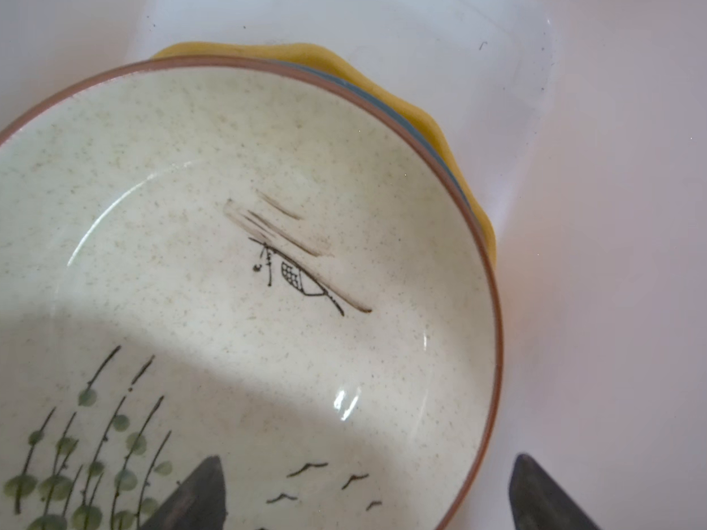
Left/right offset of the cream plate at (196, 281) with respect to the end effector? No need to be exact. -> 6 cm left
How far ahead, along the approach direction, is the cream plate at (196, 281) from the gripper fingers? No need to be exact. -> 6 cm
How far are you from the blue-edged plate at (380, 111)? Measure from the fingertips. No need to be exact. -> 10 cm
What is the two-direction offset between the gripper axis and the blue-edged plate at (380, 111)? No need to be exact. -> 1 cm right, 7 cm up
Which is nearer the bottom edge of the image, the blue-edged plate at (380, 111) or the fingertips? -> the fingertips
